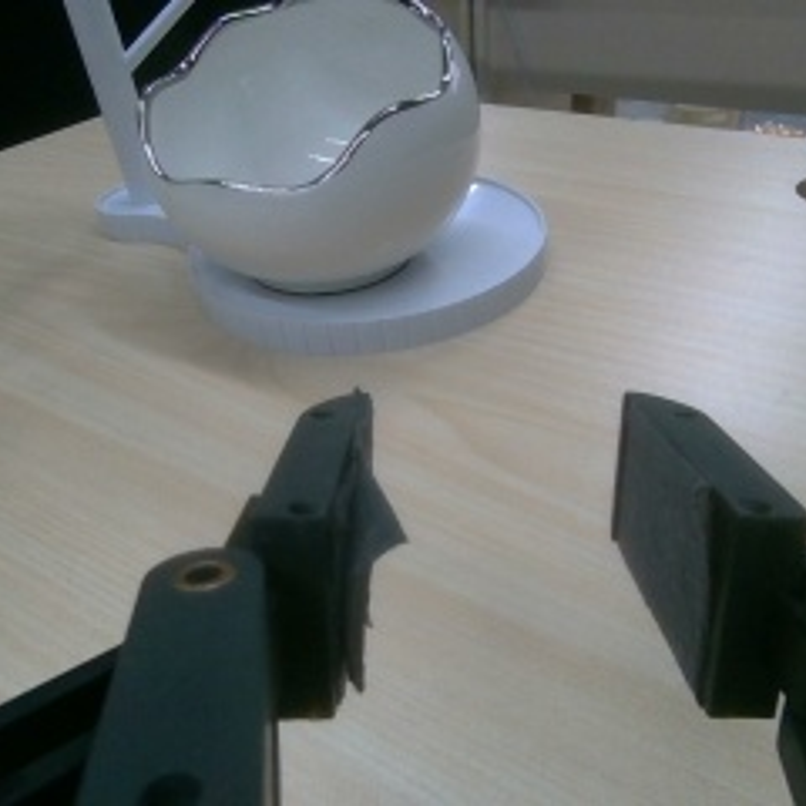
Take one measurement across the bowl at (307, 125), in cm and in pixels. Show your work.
True size ≈ 12.7 cm
Edge pixels: (146, 146), (475, 146)
Size in pixels = 475 - 146 = 329 px
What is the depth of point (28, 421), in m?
0.27
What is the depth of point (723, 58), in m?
1.46
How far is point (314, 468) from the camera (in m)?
0.08
